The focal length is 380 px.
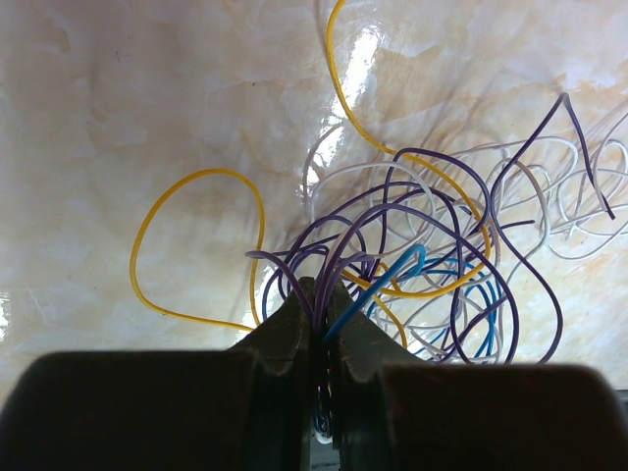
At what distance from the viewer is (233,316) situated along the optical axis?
208 millimetres

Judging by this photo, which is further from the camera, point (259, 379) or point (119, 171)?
point (119, 171)

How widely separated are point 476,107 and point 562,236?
0.441 feet

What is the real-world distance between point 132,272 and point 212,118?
3.19 inches

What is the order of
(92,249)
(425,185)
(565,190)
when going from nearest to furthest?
(92,249)
(425,185)
(565,190)

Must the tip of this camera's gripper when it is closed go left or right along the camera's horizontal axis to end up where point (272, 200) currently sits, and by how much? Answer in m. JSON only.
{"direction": "left", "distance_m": 0.022}

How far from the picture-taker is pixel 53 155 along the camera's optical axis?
0.439 ft

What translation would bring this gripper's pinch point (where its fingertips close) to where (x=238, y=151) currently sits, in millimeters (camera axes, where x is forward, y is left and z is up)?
(4, 33, 53)

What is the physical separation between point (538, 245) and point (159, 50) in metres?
0.242

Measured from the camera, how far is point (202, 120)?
14.1 cm

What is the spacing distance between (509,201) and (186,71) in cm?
18.0

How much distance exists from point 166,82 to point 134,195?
4.7 centimetres

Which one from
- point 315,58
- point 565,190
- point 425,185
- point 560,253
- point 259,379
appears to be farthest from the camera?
point 560,253

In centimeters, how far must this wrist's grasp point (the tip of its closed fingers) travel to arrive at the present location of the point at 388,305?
10.1

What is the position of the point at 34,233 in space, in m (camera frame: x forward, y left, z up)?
(0.149, 0.112, 0.001)

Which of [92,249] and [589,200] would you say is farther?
[589,200]

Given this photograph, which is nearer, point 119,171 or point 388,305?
point 119,171

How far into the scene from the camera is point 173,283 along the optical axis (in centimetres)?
18.3

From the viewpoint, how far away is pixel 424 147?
0.583ft

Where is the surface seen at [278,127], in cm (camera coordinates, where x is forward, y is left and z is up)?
(15.1, 1.6, 4.3)

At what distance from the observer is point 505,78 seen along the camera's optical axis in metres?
0.168

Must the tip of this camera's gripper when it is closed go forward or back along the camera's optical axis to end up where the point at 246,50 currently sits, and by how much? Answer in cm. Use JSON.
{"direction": "back", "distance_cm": 1.8}

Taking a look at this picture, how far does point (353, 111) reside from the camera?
157 mm

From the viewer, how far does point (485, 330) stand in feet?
0.962

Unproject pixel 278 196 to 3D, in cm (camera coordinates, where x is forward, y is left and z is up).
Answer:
(17.1, 1.8, 1.7)

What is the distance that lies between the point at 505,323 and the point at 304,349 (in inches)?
10.56

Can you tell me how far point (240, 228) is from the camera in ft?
0.576
